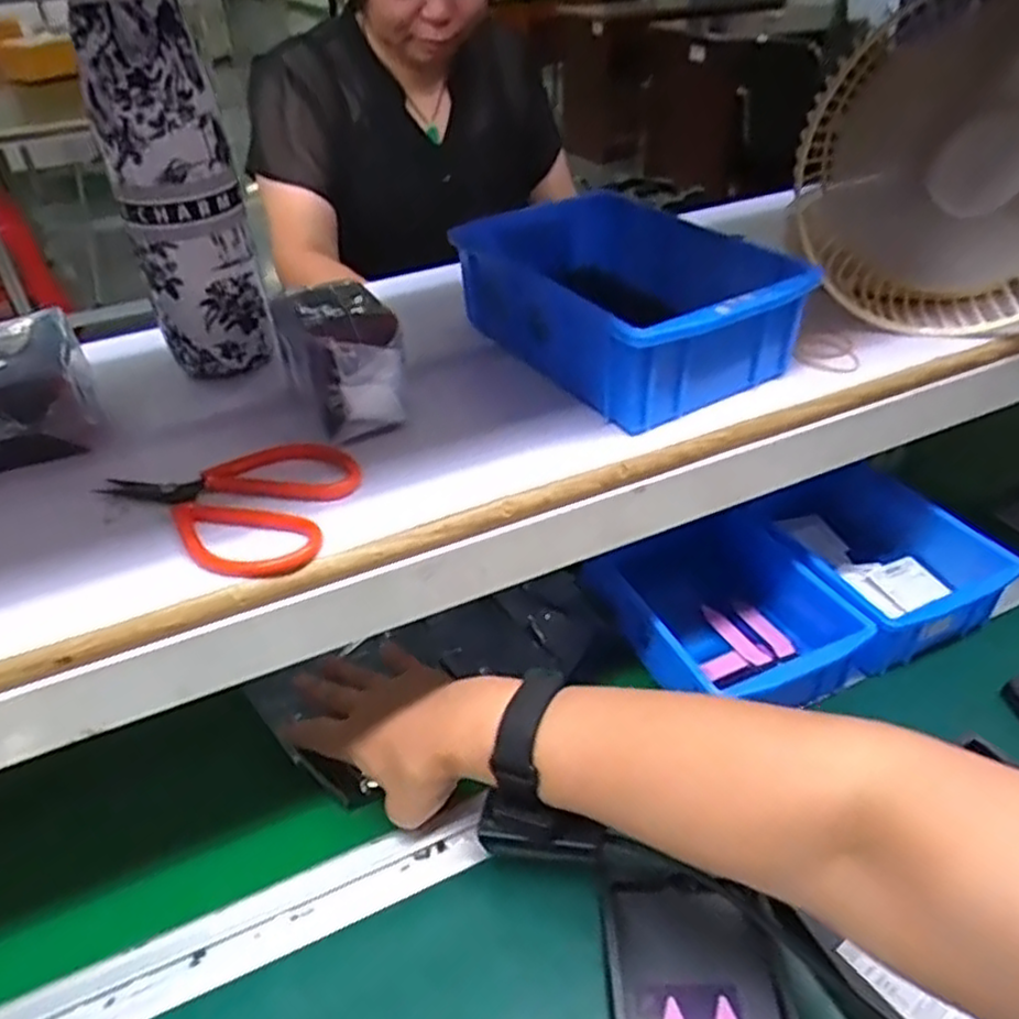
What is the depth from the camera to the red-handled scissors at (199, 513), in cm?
38.4
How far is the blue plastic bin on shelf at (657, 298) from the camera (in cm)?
48.9
